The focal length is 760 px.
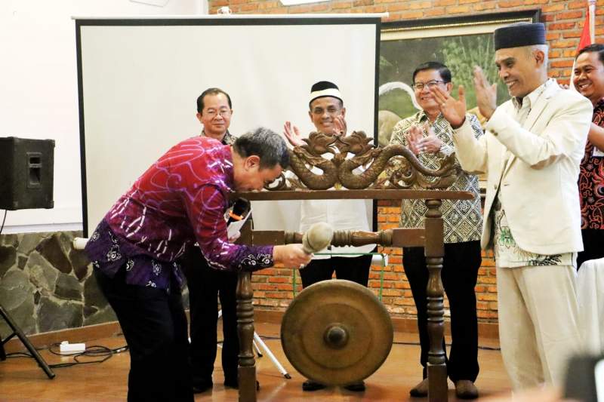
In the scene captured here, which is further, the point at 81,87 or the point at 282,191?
the point at 81,87

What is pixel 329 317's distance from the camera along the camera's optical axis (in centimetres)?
279

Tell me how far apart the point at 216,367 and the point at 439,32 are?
281 centimetres

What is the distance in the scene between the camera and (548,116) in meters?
2.67

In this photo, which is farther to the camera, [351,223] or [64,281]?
[64,281]

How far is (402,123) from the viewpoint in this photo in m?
3.69

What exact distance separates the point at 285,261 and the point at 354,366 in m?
0.64

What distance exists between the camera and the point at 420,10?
552 cm

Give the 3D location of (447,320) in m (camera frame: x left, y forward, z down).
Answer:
(-1.03, 5.39, 0.85)

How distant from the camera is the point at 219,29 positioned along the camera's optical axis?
430 cm

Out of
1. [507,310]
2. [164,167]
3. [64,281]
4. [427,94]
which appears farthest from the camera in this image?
[64,281]

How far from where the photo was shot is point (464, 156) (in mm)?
2885

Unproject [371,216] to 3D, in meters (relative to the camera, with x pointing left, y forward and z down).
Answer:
(-0.37, 4.01, 0.08)

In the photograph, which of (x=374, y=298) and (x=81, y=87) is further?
(x=81, y=87)

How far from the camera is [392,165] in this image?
2959 millimetres

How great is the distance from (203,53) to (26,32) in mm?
1507

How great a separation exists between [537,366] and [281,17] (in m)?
2.40

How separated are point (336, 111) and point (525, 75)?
126 centimetres

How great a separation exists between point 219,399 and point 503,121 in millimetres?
2003

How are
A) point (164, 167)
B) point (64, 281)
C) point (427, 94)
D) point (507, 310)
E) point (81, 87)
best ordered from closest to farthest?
point (164, 167) < point (507, 310) < point (427, 94) < point (81, 87) < point (64, 281)

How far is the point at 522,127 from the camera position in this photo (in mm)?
2701

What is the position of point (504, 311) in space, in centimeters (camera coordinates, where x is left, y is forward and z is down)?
(-74, 279, 41)

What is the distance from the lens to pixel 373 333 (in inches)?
109
